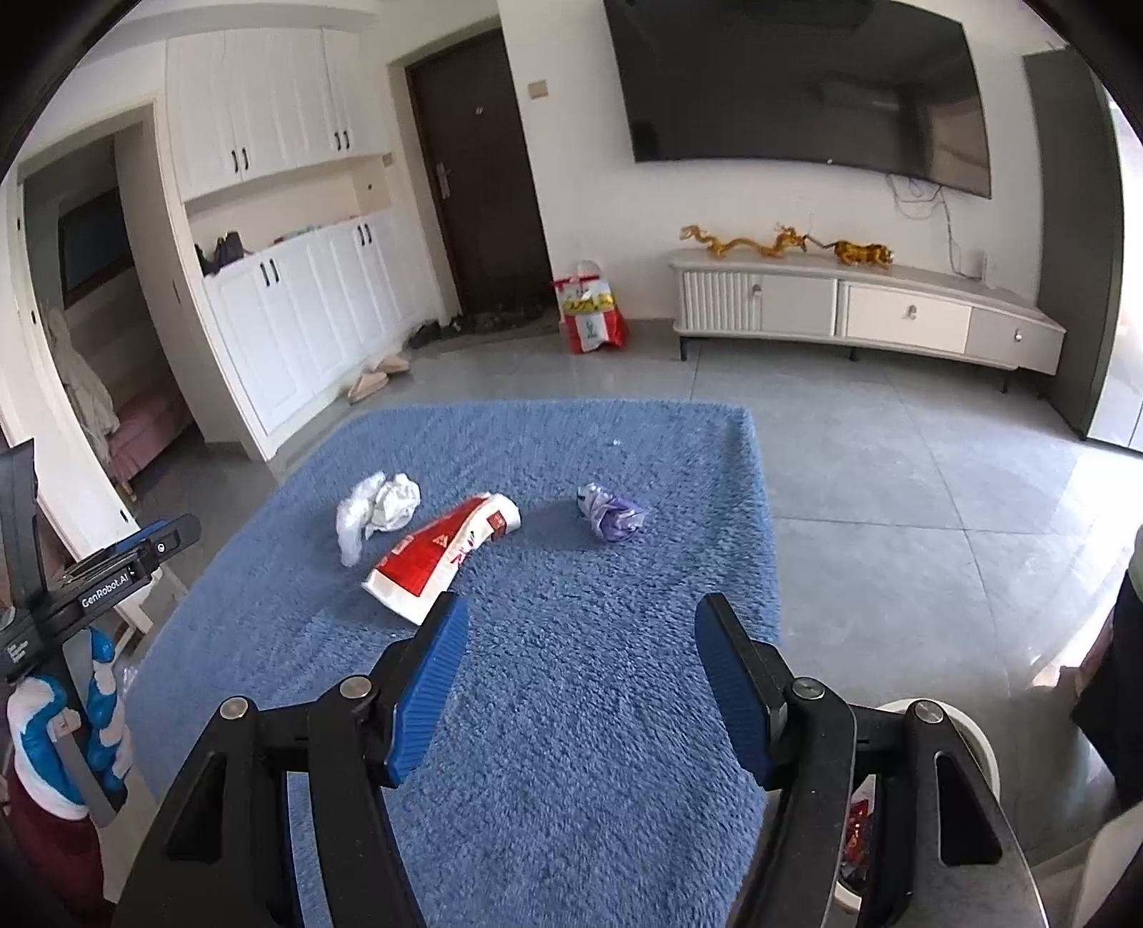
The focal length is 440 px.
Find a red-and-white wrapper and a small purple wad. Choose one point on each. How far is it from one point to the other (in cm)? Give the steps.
Red-and-white wrapper: pixel (443, 554), depth ≈ 30.9 cm
Small purple wad: pixel (611, 515), depth ≈ 32.4 cm
Difference in the image plane ≈ 12.6 cm
Depth difference = 32.4 - 30.9 = 1.5 cm
Distance = √(difference in the image plane² + depth difference²) = √(12.6² + 1.5²) = 12.7 cm
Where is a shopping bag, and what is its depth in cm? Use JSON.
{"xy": [590, 308], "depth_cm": 170.7}
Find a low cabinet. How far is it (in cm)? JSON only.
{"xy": [858, 315], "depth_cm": 129.0}
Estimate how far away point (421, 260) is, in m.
2.433
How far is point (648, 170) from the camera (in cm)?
144.0
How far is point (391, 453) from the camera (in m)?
0.508
